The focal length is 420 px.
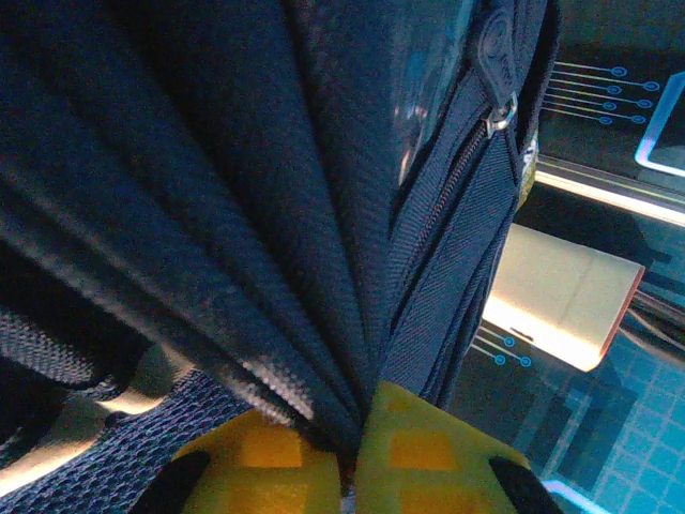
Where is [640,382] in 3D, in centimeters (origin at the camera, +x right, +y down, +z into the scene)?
(48.1, 20.4, 66.5)

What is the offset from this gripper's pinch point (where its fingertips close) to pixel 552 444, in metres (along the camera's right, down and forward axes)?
(0.351, 0.281, 0.598)

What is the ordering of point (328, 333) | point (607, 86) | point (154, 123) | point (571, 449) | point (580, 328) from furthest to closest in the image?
point (571, 449) > point (607, 86) > point (580, 328) > point (328, 333) > point (154, 123)

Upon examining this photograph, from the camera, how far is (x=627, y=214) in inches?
29.00

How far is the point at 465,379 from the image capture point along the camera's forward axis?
77.3 cm

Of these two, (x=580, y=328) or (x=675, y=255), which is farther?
(x=675, y=255)

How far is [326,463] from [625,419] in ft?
2.59

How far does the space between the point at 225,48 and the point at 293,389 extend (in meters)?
0.05

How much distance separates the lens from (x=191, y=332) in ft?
0.17

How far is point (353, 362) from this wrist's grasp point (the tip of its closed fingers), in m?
0.03

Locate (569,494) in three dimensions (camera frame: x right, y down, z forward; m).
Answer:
(0.367, 0.383, 0.664)

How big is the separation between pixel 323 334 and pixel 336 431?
0.051ft

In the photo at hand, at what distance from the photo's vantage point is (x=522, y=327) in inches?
20.47

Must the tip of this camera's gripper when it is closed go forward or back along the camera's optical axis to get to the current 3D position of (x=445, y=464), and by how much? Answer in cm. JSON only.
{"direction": "back", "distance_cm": 3.0}

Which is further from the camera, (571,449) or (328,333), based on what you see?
(571,449)

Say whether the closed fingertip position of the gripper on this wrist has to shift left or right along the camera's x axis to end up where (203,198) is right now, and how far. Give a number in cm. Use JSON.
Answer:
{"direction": "left", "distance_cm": 1.9}

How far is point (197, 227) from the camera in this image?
5.1cm

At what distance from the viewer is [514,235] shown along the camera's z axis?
1.767 ft

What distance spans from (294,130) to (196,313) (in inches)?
1.11

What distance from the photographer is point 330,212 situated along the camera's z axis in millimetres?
67

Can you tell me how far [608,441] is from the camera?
26.07 inches

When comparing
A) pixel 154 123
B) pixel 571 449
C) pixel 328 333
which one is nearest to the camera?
pixel 154 123

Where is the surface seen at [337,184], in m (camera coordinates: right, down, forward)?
(-0.001, -0.012, 0.068)

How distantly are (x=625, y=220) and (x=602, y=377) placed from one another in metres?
0.28

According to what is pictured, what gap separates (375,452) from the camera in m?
0.06

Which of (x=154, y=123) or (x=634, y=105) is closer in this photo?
(x=154, y=123)
